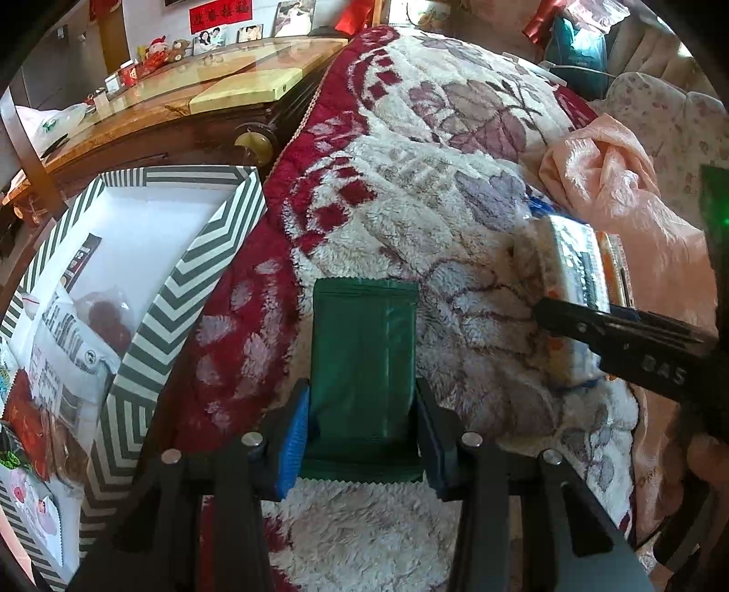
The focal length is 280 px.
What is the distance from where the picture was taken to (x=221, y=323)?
0.155m

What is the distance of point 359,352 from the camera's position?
0.118m

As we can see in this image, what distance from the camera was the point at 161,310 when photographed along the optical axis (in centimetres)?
10.4

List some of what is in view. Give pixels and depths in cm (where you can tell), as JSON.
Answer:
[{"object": "floral blanket", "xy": [410, 191], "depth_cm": 21.1}, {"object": "dark green snack packet", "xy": [364, 359], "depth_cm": 11.6}, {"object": "striped snack box", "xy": [182, 291], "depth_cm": 11.5}, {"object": "wooden table", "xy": [192, 100]}]

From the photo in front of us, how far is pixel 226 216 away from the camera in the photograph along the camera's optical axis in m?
0.133

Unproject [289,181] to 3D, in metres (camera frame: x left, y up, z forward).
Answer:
(0.063, 0.117, 0.222)

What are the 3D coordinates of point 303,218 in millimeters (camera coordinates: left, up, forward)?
(42, 70, 194)

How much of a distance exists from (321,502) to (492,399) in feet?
0.331

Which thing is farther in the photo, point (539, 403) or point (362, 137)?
point (362, 137)

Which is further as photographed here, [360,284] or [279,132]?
[279,132]

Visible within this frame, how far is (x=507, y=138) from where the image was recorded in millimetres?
287

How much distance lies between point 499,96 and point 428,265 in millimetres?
322

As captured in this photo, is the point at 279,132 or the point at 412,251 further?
the point at 279,132

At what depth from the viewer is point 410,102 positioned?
282 millimetres

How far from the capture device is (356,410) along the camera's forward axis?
105mm

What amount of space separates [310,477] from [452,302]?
0.406ft

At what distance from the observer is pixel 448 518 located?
10.7 centimetres
